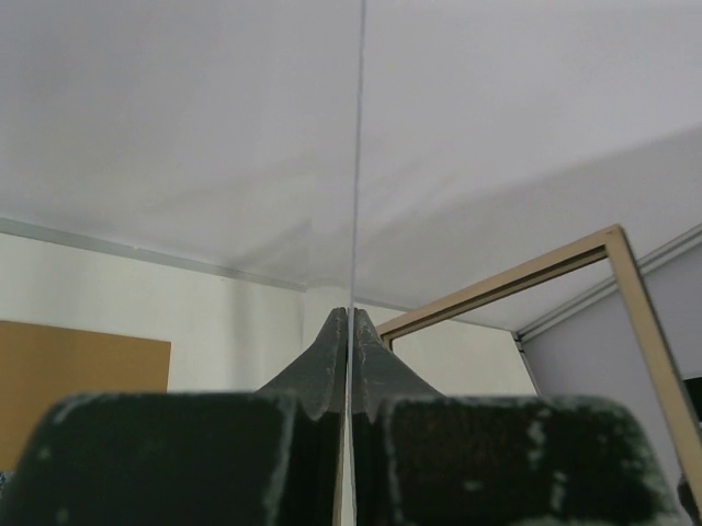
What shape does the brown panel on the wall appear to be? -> It looks rectangular, though part of it is hidden.
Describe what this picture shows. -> An upward view of a room with pale walls and ceiling, with dark gripper fingers in the foreground, a brown panel on the left and a tan frame on the right.
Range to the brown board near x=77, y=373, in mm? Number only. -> 473
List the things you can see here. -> I can see dark gripper fingers, a brown panel, a tan frame, pale walls, a ceiling and a thin vertical line.
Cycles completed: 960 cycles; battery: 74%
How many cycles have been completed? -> 960 cycles have been completed.
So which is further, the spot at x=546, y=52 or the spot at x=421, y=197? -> spot at x=421, y=197
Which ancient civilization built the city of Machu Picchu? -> The Inca
